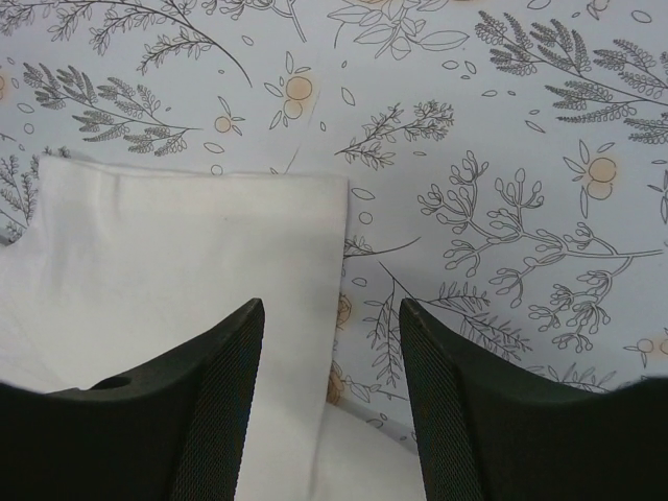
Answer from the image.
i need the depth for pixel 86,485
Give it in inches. 2.0 inches
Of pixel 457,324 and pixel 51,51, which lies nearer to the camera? Pixel 457,324
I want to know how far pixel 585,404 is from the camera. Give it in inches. 1.6 inches
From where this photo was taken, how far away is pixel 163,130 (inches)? 8.3 inches
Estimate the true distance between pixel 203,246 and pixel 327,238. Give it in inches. 2.6 inches
